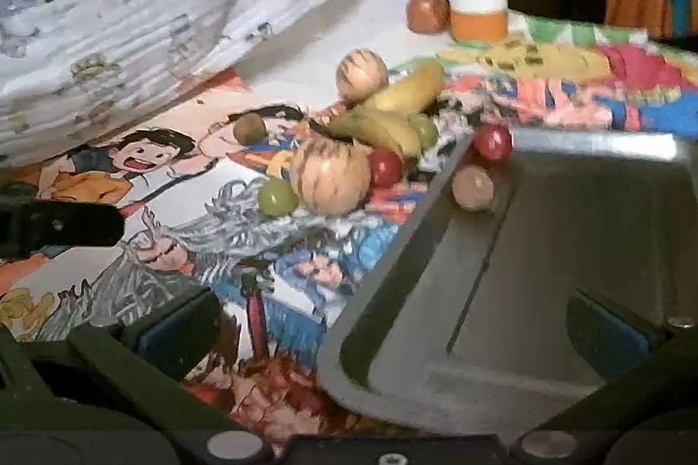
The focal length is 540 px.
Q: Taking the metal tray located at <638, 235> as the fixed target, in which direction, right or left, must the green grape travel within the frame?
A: right
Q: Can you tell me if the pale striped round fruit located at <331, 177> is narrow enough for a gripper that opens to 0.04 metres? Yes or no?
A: no
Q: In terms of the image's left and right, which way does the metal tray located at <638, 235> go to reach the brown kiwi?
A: left
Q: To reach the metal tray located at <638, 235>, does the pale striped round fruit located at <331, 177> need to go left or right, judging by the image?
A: right
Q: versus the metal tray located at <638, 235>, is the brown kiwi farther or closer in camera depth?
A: farther
